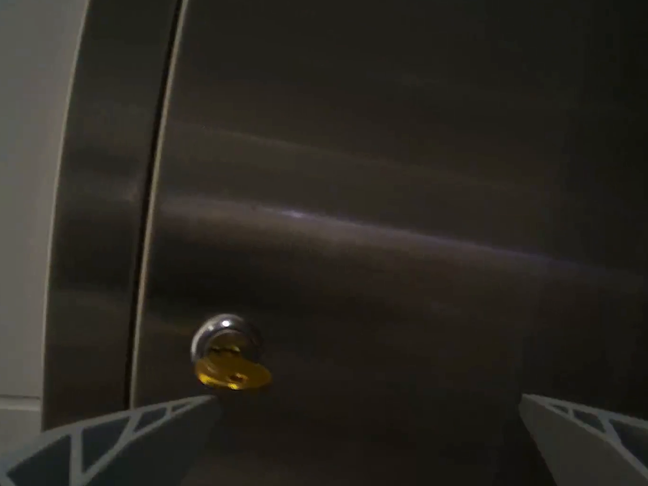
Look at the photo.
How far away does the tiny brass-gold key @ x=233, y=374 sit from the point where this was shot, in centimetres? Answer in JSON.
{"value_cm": 13.9}

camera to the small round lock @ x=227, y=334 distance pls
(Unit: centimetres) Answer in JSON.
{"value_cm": 14.5}

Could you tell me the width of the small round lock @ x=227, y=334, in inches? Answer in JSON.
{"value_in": 0.9}

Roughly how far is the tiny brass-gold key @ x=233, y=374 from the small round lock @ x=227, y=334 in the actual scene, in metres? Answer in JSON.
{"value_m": 0.014}

